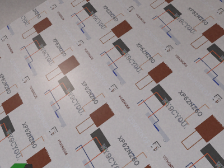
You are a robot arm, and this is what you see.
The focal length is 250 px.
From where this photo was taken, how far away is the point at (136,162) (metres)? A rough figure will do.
around 0.17 m
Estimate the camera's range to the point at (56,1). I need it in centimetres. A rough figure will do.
around 25 cm
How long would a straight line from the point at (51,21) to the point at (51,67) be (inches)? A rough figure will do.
around 2 in
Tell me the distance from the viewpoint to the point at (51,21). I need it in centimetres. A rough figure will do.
around 24 cm
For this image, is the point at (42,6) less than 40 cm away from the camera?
yes
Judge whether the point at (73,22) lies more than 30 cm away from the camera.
no
